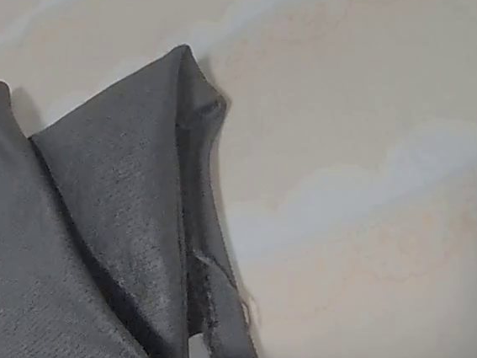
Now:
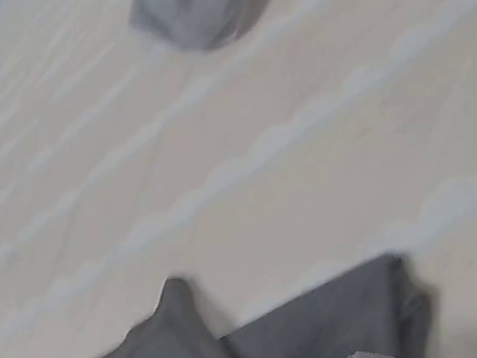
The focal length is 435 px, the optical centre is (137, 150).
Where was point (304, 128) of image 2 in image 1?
out of view
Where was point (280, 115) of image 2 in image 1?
out of view
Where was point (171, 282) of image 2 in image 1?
out of view
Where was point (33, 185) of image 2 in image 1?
out of view
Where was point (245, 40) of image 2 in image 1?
out of view
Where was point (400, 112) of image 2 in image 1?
out of view
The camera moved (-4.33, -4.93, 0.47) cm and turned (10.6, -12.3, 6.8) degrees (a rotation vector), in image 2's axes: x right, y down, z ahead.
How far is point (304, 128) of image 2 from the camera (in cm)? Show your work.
In image 1: out of view, so can't triangulate
Depth: about 20.5 cm
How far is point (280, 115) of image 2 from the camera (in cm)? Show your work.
In image 1: out of view, so can't triangulate
Depth: about 22.0 cm
